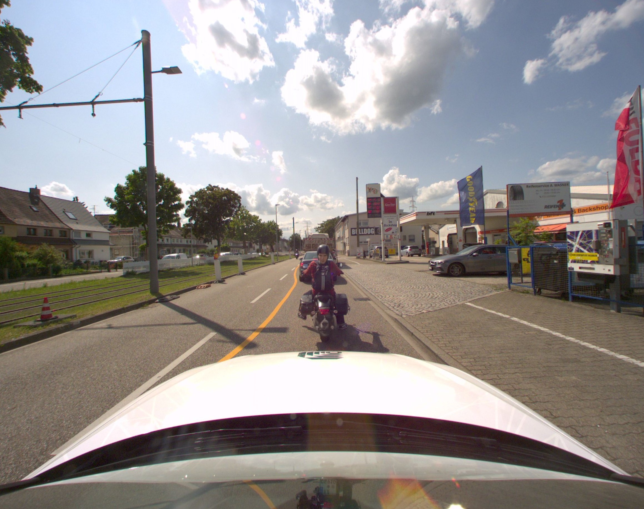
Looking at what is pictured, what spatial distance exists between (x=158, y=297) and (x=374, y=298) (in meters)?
7.47

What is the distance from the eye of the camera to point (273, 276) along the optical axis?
16333 millimetres

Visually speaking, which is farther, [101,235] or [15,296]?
[101,235]

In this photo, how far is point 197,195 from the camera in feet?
129

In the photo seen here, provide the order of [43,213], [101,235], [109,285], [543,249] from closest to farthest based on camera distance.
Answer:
1. [543,249]
2. [109,285]
3. [43,213]
4. [101,235]

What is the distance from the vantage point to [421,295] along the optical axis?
8114 mm

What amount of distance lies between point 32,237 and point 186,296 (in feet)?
117

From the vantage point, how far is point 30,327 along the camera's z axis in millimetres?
5665

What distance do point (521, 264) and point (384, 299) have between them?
4.05 metres

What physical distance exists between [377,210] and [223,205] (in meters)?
23.8

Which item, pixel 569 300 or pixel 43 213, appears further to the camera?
pixel 43 213

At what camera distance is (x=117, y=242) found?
4733cm

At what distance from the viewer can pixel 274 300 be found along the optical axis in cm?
824

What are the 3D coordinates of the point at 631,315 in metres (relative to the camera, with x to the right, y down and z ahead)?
(5.54, 1.08, 4.99)

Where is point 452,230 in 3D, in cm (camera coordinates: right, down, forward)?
(2166, -399, 4549)

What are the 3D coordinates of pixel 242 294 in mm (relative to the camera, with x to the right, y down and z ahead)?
(-2871, 1428, 9694)

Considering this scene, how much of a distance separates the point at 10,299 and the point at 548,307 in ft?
59.7

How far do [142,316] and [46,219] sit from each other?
135ft

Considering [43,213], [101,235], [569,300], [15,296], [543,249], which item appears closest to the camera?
[569,300]

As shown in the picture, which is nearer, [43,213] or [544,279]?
[544,279]

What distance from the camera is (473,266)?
40.0 ft

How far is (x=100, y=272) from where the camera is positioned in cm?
2830

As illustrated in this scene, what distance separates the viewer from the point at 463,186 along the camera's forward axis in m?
17.0
